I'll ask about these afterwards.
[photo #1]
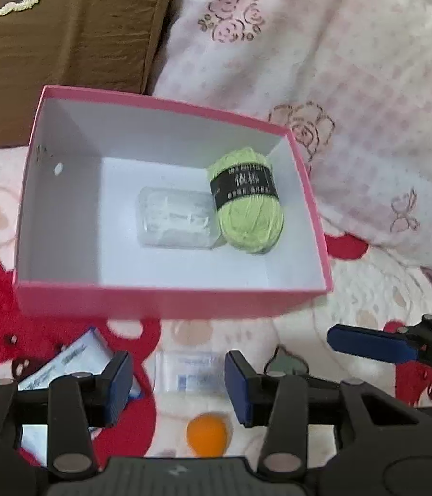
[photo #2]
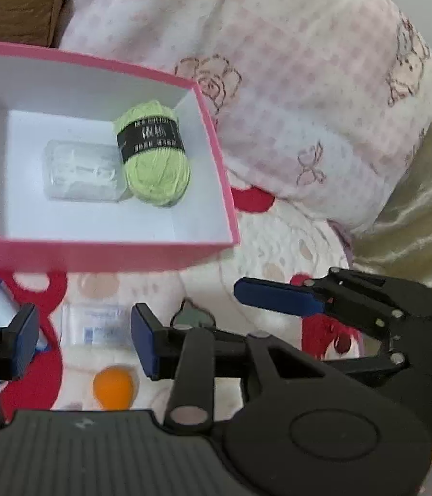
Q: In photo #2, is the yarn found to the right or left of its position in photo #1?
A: left
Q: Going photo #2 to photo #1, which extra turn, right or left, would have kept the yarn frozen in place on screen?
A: right
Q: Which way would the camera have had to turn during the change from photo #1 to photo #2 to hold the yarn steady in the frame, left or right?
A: left
